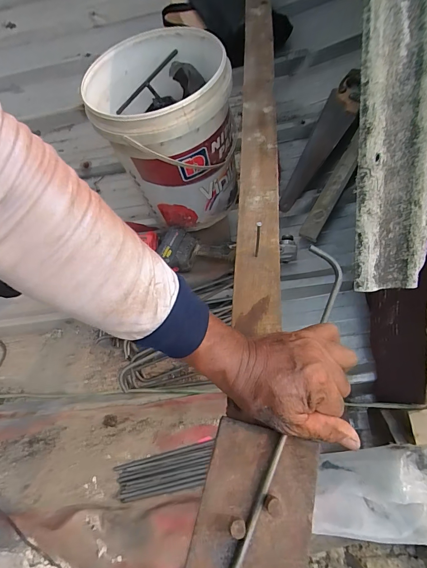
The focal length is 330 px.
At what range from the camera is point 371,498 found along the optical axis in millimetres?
631

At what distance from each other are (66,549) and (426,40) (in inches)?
42.01

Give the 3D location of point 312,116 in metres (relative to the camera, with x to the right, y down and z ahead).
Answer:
(0.310, -0.527, 1.038)

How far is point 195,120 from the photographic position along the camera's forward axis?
0.64 m

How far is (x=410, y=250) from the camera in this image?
47.7 cm

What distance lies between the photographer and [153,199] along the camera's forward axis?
84.3 centimetres

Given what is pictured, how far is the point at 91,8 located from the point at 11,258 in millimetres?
1642

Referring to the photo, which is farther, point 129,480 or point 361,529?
point 129,480

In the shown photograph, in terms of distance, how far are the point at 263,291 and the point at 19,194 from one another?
0.942 feet

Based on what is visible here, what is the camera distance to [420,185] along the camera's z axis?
0.46 meters

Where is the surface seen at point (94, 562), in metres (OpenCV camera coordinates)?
(-0.239, 0.558, 0.663)

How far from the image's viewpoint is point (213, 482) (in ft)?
1.02

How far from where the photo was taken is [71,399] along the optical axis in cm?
85.4

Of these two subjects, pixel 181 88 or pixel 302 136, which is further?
pixel 302 136

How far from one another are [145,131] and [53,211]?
48.0cm

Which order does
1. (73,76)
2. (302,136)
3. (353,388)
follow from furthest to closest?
(73,76), (302,136), (353,388)

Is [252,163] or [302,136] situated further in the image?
[302,136]

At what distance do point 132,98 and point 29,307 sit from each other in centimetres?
66.0

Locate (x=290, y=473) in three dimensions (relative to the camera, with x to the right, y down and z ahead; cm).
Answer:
(7.3, 17.9, 31.2)

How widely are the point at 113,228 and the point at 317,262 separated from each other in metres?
0.71

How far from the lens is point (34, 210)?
0.698 ft

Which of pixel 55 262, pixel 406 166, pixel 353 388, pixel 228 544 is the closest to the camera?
pixel 55 262

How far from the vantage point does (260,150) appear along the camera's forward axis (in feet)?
1.80
